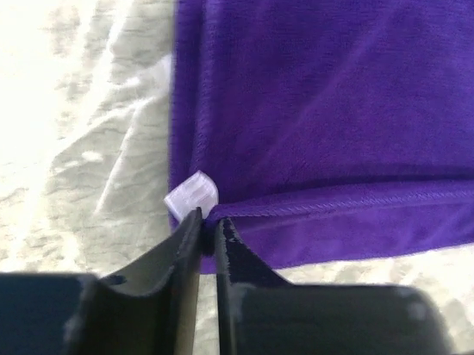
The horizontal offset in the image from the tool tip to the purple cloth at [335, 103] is 6.7 centimetres right.
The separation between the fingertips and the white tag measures 2.1 centimetres.
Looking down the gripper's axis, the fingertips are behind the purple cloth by 6.7 centimetres.
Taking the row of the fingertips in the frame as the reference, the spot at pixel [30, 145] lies above it.
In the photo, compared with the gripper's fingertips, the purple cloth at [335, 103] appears higher.
